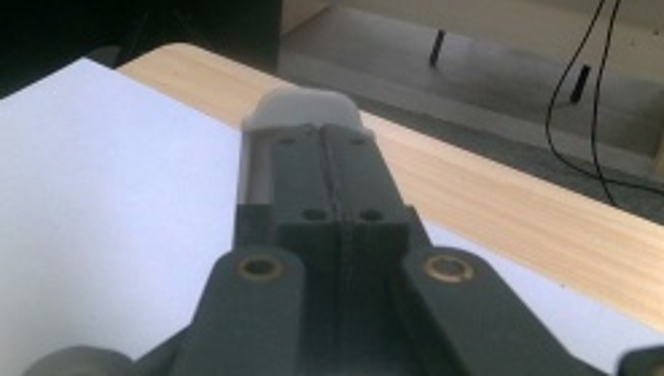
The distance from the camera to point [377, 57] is 1906 mm.
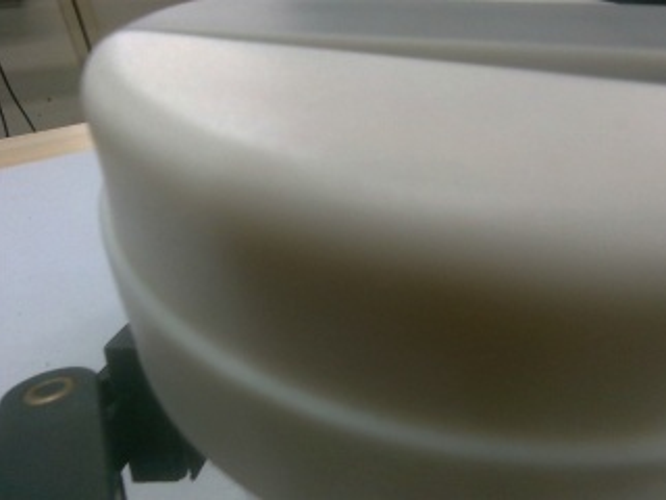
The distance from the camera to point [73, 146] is 326 mm.
